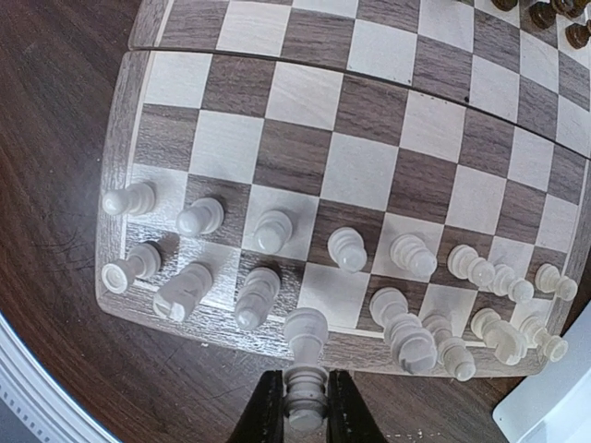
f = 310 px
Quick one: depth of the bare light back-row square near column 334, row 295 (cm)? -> 14.5
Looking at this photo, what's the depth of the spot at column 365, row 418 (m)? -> 0.064
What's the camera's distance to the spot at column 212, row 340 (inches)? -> 6.0
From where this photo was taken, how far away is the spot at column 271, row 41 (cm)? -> 12.8
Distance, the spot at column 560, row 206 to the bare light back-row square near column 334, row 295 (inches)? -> 5.4
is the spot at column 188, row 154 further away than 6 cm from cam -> yes
